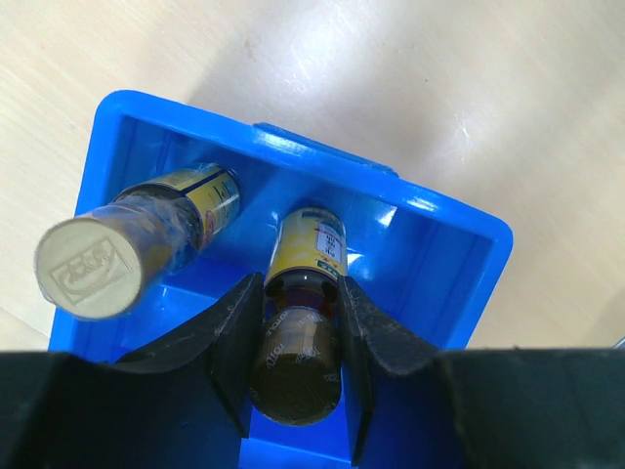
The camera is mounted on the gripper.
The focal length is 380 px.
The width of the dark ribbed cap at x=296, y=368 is 2.5 cm.
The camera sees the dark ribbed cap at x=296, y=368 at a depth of 10.5 cm.
